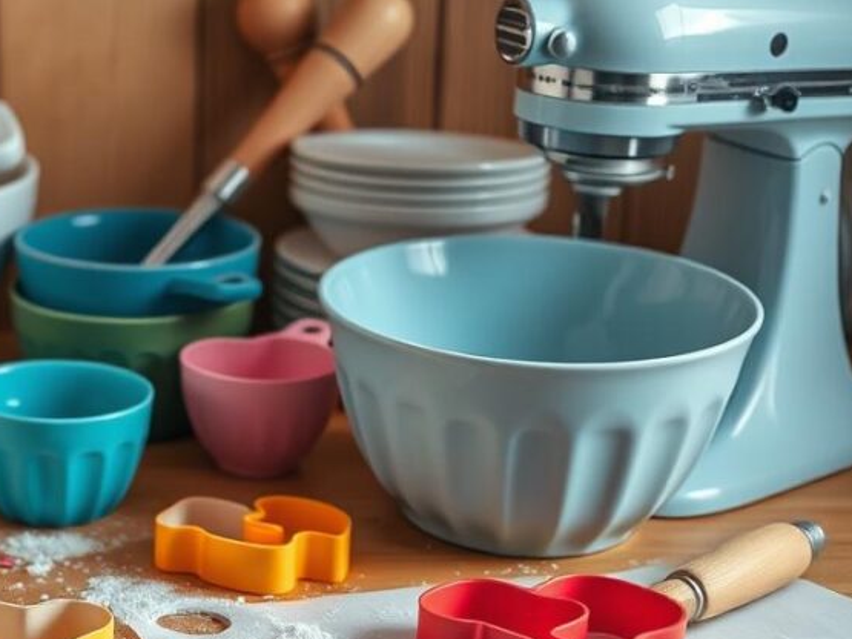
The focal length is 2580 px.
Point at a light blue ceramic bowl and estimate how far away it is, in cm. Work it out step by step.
Pixel: (534, 380)
Edge pixels: (340, 377), (733, 383)
Apparent span = √((733 - 340)² + (383 - 377)²) = 393 px
Real span ≈ 19.1 cm
Depth = focal length × real span / apparent span = 2580 × 19.1 / 393 = 125.4 cm
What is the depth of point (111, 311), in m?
1.418
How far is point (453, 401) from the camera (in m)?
1.213
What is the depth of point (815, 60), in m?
1.288
